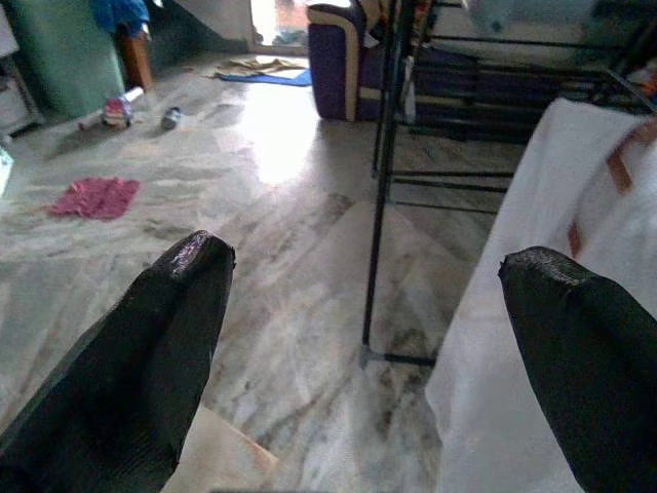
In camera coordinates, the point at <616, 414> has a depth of 6.4 centimetres.
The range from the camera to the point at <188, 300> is 7.3 centimetres.
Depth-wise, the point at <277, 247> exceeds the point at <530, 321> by 121.1 centimetres.
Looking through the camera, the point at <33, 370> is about 96.5 centimetres away.
